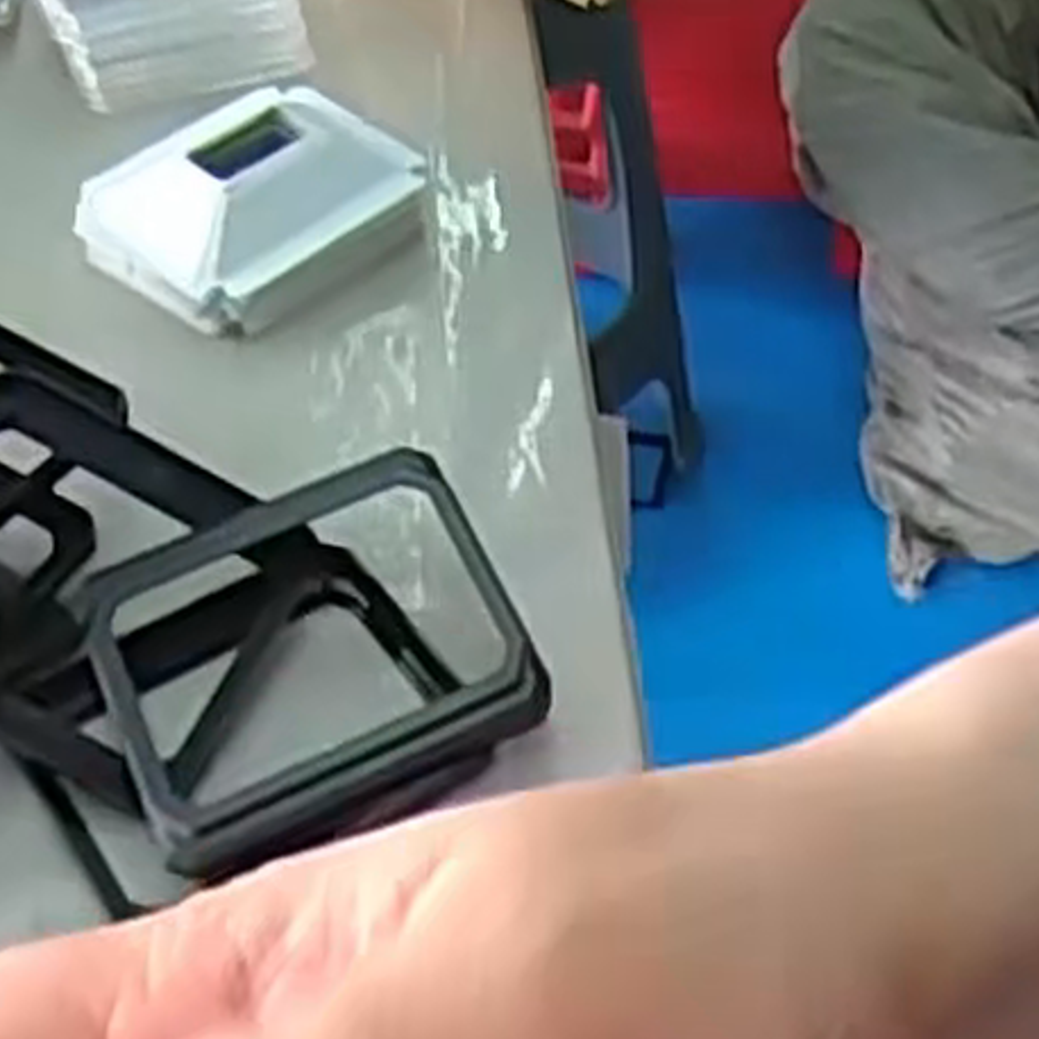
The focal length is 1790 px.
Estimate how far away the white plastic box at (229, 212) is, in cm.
47.7
